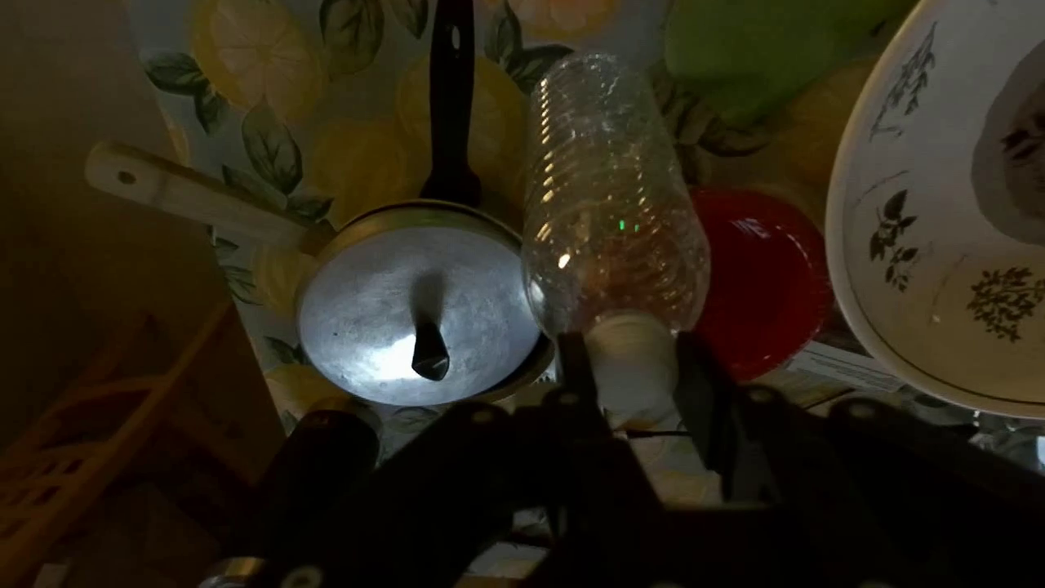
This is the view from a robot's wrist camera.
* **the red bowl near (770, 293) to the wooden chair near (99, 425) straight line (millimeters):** 1292
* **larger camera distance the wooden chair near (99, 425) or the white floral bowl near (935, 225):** wooden chair
